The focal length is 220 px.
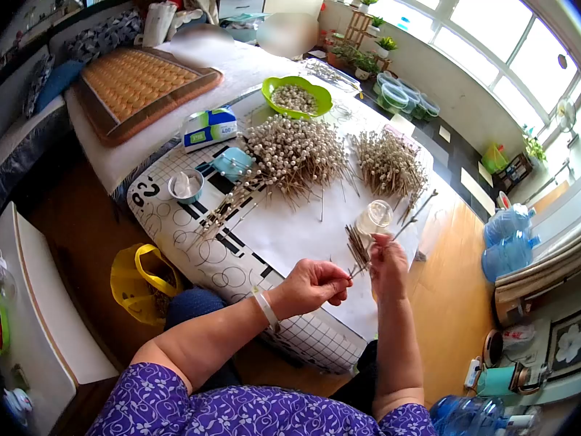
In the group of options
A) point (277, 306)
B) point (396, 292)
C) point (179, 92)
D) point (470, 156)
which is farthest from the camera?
point (470, 156)

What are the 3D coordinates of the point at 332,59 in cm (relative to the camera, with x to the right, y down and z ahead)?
(41.0, -154.7, 174.0)

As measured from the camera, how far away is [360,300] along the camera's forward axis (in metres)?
0.443

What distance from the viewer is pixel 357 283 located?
0.464m

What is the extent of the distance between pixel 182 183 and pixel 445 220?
3.585ft

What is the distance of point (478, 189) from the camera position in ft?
4.947

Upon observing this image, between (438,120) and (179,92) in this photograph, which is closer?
(179,92)

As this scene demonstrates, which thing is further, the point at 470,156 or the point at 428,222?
the point at 470,156

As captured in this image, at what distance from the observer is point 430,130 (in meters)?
1.767

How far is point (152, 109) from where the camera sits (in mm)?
529

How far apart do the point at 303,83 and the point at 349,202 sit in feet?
1.603

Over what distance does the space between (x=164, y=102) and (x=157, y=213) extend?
37.9 centimetres

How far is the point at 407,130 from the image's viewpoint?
161.9cm

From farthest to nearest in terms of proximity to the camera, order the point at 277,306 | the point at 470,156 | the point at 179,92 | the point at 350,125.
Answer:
1. the point at 470,156
2. the point at 350,125
3. the point at 179,92
4. the point at 277,306

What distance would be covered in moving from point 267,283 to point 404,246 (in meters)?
0.366

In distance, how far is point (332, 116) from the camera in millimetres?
711

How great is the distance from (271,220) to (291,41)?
1877 millimetres

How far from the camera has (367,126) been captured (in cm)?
73.1

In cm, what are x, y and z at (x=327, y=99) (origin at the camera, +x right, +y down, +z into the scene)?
(12.3, -40.1, 67.1)

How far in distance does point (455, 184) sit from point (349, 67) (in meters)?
1.541

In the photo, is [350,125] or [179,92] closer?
[179,92]

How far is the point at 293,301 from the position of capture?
0.282 meters

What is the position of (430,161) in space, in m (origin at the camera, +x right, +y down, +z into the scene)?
(0.576, -0.230, 0.768)
